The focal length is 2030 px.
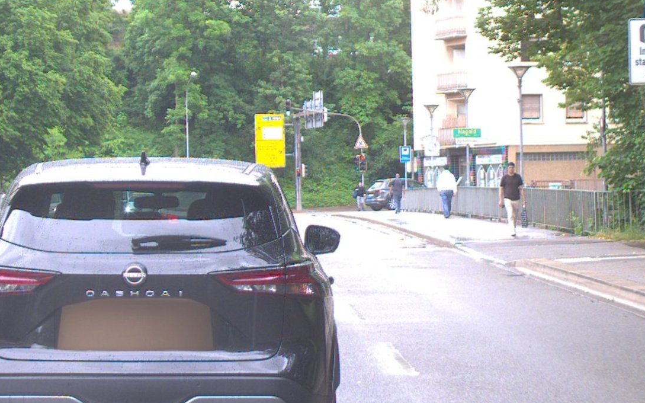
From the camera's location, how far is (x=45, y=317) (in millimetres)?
8411

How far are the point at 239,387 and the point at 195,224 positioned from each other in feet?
2.31

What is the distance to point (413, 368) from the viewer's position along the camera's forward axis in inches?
626

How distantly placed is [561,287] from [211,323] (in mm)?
19150

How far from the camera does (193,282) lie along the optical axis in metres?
8.46

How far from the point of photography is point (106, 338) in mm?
8467

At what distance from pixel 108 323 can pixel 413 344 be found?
10.0m

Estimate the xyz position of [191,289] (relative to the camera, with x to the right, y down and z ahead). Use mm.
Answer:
(-545, 363, 8421)

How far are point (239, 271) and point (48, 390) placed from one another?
0.95 metres

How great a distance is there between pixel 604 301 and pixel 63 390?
16.7 metres

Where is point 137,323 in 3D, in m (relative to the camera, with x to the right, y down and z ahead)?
(-0.77, 0.51, 8.46)

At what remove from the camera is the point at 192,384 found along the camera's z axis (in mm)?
8488

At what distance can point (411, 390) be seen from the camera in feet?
47.4

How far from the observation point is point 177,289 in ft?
27.7

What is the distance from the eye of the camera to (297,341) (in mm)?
8579

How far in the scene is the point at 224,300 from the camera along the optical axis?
8.43m

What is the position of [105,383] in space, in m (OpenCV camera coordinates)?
(-0.91, 0.76, 8.48)

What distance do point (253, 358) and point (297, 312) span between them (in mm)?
266
